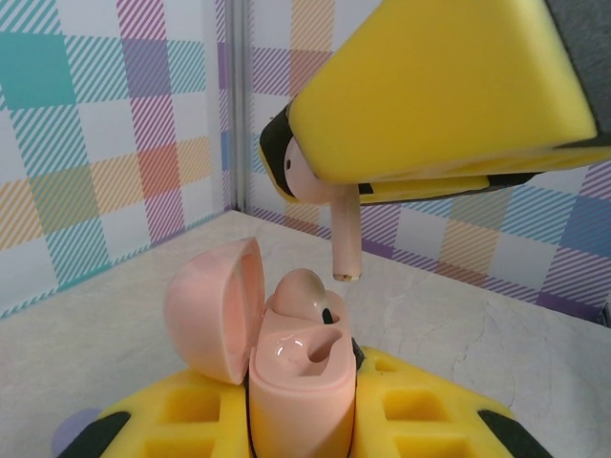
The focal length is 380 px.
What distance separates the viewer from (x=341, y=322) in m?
0.09

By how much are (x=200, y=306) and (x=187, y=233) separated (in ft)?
2.32

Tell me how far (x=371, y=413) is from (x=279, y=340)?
0.02 metres

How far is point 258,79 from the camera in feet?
2.58

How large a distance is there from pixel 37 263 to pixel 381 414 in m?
0.62

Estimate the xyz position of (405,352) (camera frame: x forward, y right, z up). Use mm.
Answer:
(474, 133, -155)

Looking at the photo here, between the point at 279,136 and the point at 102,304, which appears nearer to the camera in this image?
the point at 279,136

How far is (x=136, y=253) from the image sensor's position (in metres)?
0.69

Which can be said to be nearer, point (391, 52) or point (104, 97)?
point (391, 52)

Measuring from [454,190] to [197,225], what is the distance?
76.9 cm

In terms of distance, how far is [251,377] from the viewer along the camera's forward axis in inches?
2.58

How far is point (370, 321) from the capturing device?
0.53m

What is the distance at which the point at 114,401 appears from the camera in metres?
0.39

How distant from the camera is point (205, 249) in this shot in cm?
68.3

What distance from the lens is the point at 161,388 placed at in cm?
6.8

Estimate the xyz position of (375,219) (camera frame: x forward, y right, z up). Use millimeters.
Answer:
(761, 153, 21)

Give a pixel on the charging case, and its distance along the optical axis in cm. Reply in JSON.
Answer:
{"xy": [302, 383], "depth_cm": 6.3}

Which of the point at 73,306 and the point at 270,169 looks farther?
the point at 73,306
